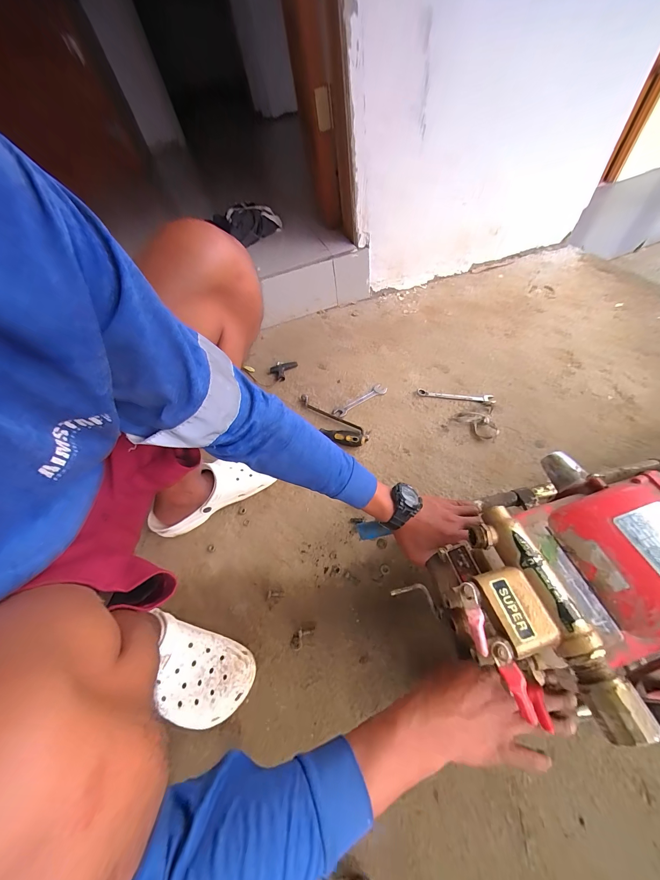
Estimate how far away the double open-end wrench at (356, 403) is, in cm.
75.6
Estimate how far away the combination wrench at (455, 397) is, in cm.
74.5
